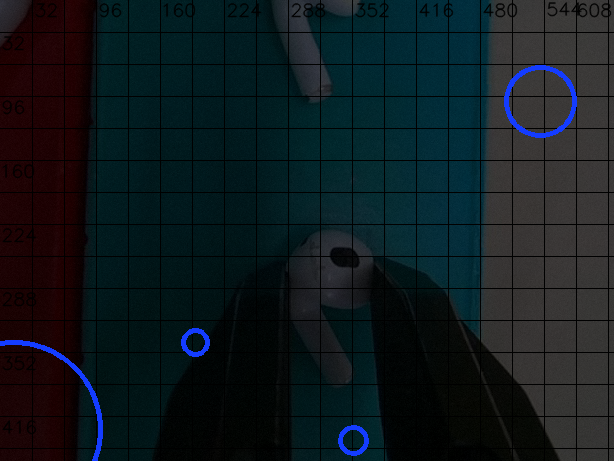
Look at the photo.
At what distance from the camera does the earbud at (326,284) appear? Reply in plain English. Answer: Estimated at 90 mm.
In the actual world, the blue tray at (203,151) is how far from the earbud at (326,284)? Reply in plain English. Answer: Around 37 mm, point to point.
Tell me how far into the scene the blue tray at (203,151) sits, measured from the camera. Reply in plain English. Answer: Looks like 102 mm.
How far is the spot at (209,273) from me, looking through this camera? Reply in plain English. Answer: Depth: 103 mm.
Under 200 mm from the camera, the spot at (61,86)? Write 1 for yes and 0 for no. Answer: 1
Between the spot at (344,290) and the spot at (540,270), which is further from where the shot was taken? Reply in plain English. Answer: The spot at (540,270) is more distant.
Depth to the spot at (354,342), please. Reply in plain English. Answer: Roughly 107 mm.
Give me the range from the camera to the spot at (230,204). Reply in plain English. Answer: Roughly 104 mm.
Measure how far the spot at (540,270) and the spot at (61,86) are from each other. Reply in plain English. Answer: Around 117 mm, point to point.
